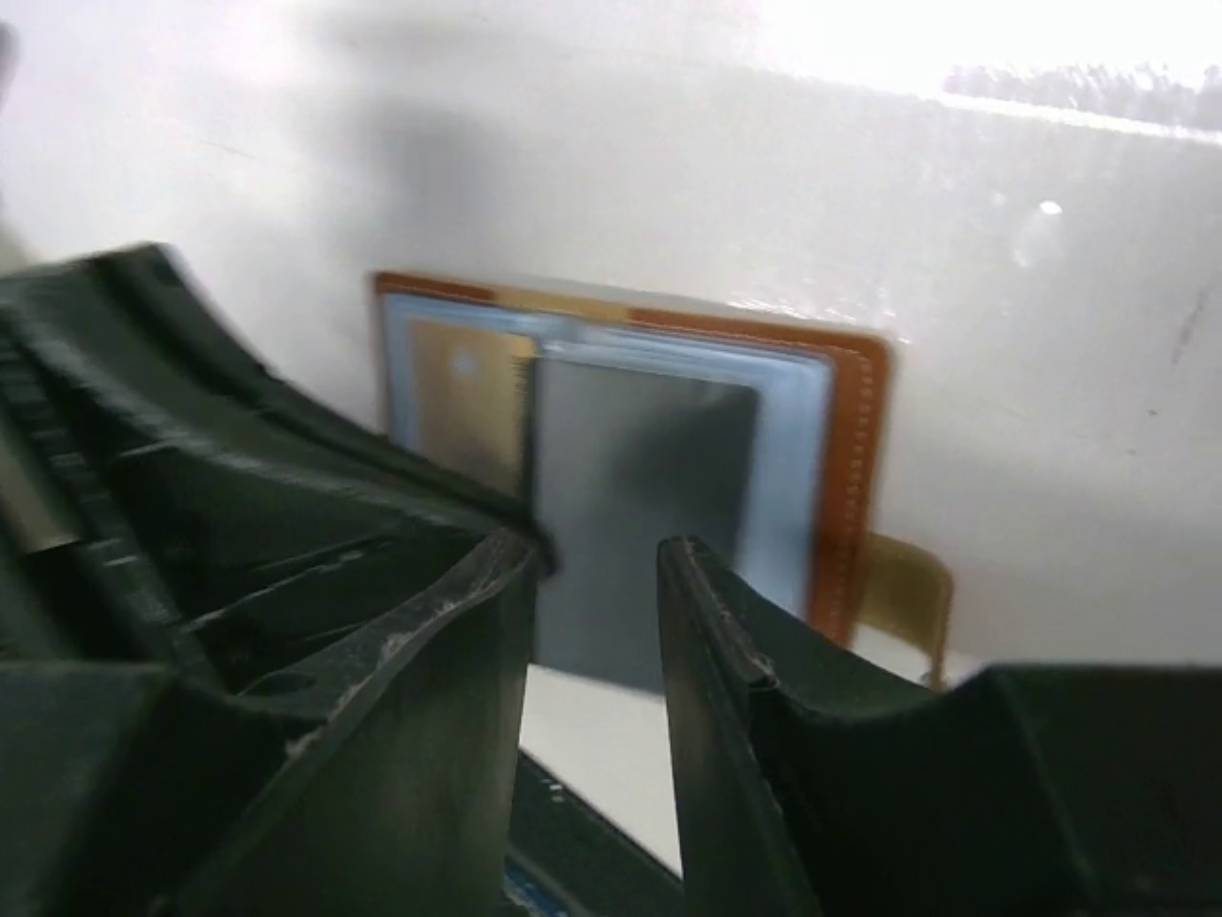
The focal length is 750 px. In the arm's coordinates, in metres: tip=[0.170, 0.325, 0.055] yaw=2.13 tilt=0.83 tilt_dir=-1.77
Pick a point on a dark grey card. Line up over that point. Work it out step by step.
Dark grey card: pixel (642, 453)
Where the gripper would land: (678, 500)
Offset right in the image: about -0.006 m
Offset up in the image: about 0.011 m
Image right, in the arm's axes = (cos(yaw), sin(yaw)) = (cos(2.13), sin(2.13)) = (-0.531, 0.848)
Image up, in the arm's axes = (-sin(yaw), cos(yaw)) = (-0.848, -0.531)
Move = offset right * image right + offset up * image up = -0.006 * (-0.531, 0.848) + 0.011 * (-0.848, -0.531) = (-0.006, -0.011) m
Target = tip + move = (0.170, 0.325) + (-0.006, -0.011) = (0.164, 0.314) m
Distance to move = sqrt((-0.006)^2 + (-0.011)^2) = 0.013 m
Lined up before the move (within 0.02 m)? 0.013 < 0.02, so yes
